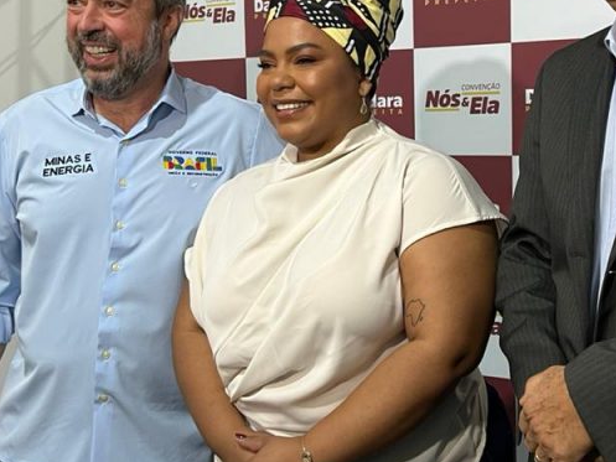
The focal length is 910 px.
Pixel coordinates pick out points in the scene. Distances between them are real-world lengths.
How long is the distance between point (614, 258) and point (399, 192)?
31 centimetres

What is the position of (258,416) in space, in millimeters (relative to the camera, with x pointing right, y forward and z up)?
(-69, 1369, -269)

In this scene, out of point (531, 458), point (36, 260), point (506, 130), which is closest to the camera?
point (531, 458)

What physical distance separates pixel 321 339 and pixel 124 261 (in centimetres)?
47

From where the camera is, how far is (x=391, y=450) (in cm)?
130

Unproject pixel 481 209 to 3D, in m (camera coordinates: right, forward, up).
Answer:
(0.25, 1.30, 0.03)

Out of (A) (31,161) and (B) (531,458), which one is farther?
(A) (31,161)

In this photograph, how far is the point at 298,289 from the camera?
1278 mm

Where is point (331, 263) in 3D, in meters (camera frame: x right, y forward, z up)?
(0.03, 1.27, -0.04)

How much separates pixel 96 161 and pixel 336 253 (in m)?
0.56

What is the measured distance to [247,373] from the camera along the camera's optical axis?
133 centimetres

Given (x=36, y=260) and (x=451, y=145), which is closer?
(x=36, y=260)

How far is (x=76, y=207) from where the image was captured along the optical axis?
163 centimetres

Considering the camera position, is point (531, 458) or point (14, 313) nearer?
point (531, 458)

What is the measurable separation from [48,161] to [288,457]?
72cm

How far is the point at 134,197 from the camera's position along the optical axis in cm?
161

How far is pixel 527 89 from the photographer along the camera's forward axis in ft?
8.04

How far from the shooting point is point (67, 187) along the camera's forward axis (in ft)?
5.36

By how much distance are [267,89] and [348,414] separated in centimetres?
48

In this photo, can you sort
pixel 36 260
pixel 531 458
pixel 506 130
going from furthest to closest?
pixel 506 130, pixel 36 260, pixel 531 458

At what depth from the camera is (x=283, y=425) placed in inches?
52.6

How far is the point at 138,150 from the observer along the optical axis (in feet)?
5.37

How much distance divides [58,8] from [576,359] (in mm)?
2474
